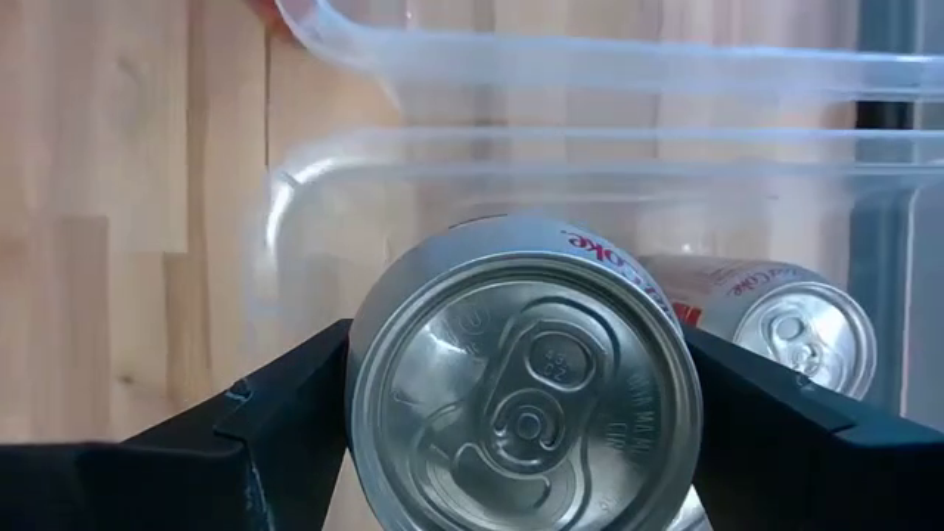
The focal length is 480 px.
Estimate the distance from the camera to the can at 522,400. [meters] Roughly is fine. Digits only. 0.08
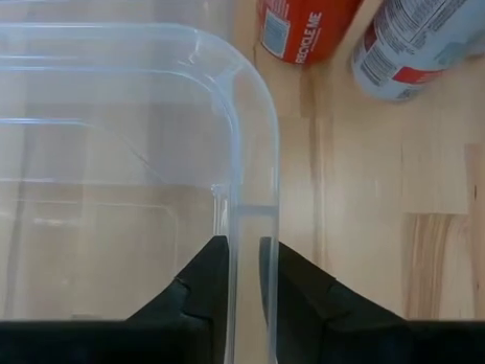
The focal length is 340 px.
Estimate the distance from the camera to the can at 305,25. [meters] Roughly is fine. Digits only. 0.19
